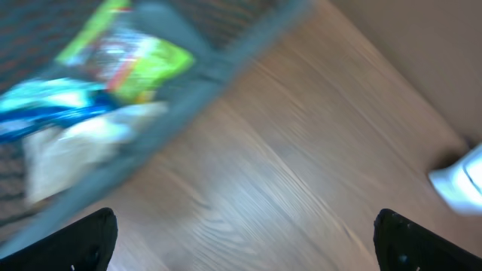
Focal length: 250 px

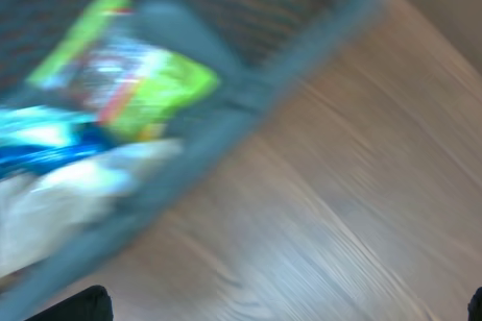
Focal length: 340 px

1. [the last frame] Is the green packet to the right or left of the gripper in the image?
left
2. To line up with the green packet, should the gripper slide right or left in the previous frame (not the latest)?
left
